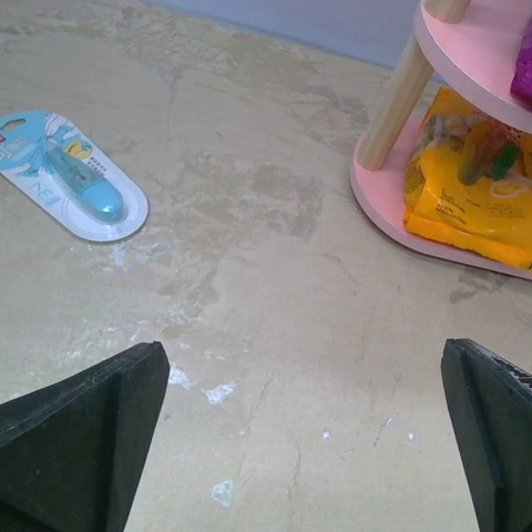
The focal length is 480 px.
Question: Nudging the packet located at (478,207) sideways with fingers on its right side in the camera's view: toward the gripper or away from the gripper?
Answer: toward the gripper

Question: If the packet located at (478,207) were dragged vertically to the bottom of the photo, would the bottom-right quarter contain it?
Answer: yes

